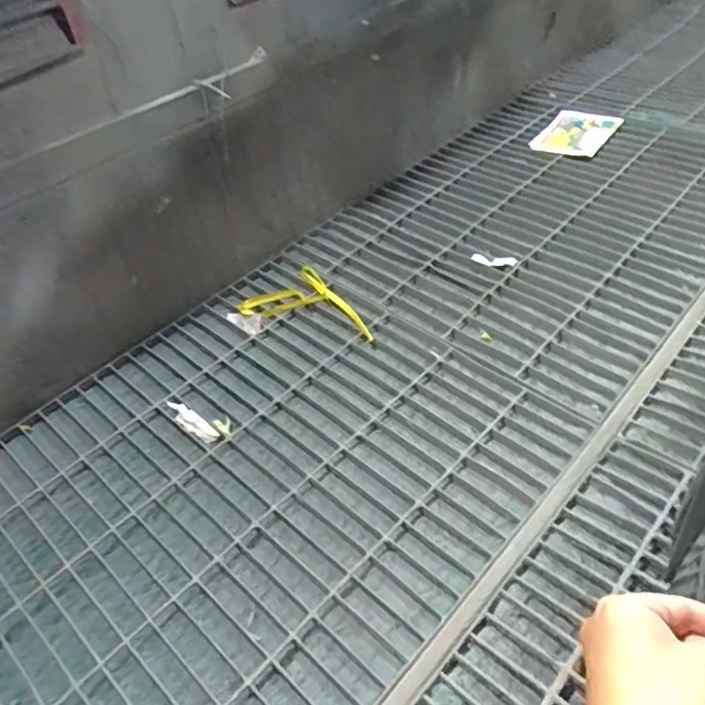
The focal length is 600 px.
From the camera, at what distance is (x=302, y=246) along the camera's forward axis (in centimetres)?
159.6

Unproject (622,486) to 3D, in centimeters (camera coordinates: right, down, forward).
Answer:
(47.9, 23.8, 107.5)

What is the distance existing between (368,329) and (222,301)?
36.5 cm

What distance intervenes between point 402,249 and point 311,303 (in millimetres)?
362

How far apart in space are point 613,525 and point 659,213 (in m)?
0.925

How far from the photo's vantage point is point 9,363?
1.209m

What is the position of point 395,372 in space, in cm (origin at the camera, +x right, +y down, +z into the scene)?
(9.3, 4.4, 132.5)

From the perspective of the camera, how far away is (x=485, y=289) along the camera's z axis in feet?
4.769

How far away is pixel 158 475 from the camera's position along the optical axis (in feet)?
3.802

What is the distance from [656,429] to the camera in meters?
1.133

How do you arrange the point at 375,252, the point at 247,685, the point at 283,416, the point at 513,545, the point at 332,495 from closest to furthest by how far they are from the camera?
the point at 247,685 → the point at 513,545 → the point at 332,495 → the point at 283,416 → the point at 375,252

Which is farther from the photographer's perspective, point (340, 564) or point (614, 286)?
point (614, 286)

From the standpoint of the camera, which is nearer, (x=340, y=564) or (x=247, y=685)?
(x=247, y=685)

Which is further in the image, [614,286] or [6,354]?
[614,286]

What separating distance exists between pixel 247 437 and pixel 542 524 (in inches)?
22.58

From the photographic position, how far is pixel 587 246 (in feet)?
4.942

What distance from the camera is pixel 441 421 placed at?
120.8 centimetres

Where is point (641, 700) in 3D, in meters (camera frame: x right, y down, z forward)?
(0.140, 0.169, 0.293)

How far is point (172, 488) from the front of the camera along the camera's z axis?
1.124m

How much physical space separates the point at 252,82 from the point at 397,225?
1.903ft

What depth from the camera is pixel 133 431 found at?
1230 mm

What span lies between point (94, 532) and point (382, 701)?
1.896 feet

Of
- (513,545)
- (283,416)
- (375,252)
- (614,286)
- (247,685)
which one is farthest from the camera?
(375,252)
